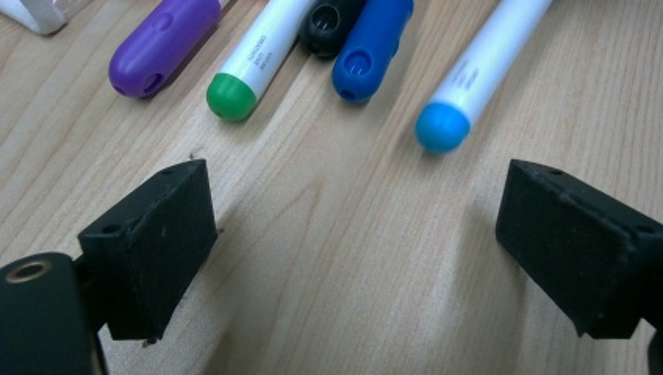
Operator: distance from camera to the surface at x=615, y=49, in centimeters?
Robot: It's roughly 13 centimeters from the lens.
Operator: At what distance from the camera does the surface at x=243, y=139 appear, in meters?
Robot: Approximately 0.11 meters.
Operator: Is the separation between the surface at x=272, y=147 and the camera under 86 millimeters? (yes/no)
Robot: no
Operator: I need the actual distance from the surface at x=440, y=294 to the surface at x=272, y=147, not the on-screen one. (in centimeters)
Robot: Estimated: 7 centimeters.
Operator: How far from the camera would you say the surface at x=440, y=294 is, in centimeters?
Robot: Looks like 9 centimeters.
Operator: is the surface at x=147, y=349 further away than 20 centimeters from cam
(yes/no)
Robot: no
